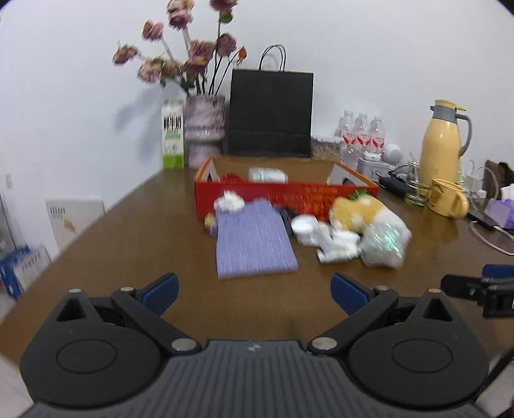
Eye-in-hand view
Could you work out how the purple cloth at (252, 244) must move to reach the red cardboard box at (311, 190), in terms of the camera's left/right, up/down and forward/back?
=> 9.8 cm to the right, then 7.9 cm up, then 8.3 cm forward
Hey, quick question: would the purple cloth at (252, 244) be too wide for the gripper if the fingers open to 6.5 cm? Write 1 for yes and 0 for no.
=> 1
